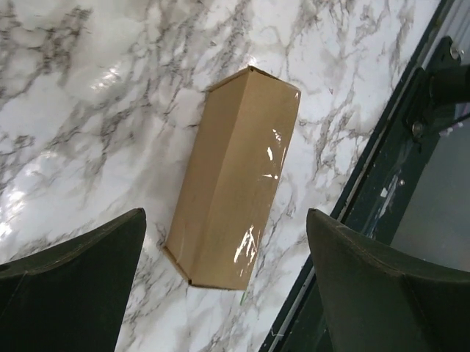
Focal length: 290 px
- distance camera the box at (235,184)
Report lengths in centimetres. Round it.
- 23 cm.
